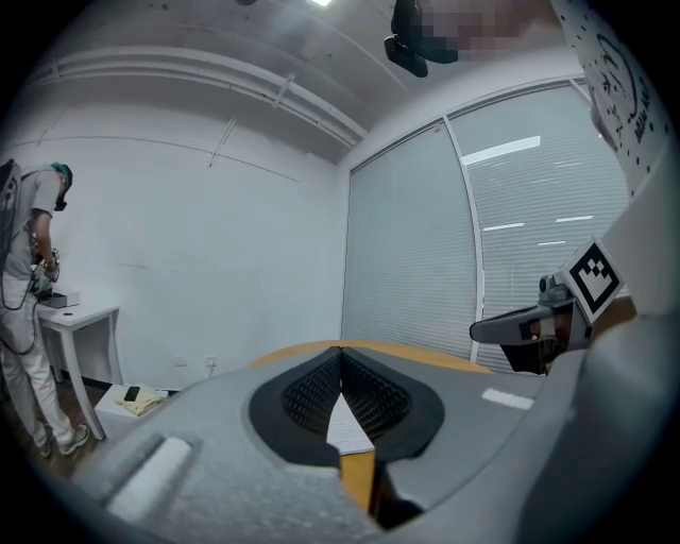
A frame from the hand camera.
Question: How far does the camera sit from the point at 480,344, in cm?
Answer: I'd say 61.3cm.

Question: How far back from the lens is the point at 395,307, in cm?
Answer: 107.5cm or so.

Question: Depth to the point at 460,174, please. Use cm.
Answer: It's 78.2cm away.

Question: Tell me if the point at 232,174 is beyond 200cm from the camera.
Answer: No

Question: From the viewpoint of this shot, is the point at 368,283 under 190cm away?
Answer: Yes

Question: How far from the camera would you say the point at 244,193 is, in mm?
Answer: 1258mm from the camera.

